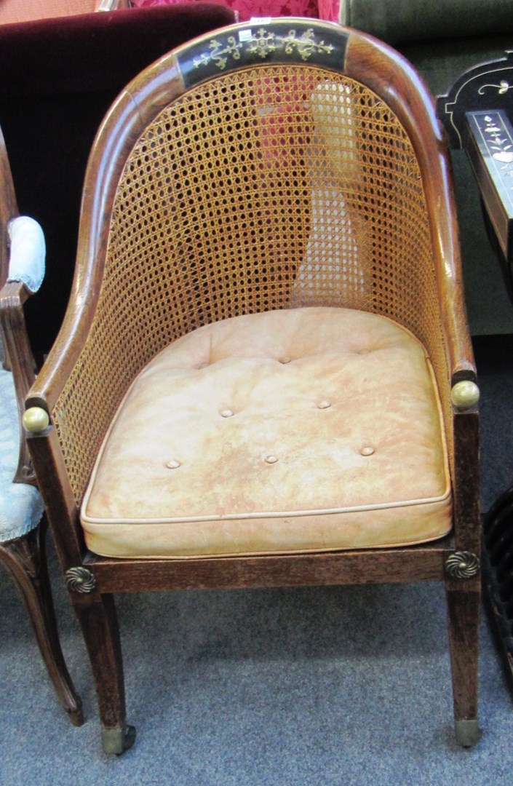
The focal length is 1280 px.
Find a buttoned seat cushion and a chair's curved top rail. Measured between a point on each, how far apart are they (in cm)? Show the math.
Buttoned seat cushion: at (276, 442), depth ≈ 167.9 cm
Chair's curved top rail: at (225, 61), depth ≈ 183.2 cm
Gap in the image plane ≈ 54.4 cm
Depth gap = 183.2 − 167.9 = 15.3 cm
Distance = √(gap in the image plane² + depth gap²) = √(54.4² + 15.3²) = 56.5 cm
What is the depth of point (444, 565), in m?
1.59
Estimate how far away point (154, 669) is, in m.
1.91
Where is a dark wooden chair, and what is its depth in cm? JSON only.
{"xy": [267, 343], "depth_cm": 190.4}
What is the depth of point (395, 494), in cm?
156.7
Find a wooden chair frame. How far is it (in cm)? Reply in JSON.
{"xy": [268, 569], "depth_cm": 161.8}
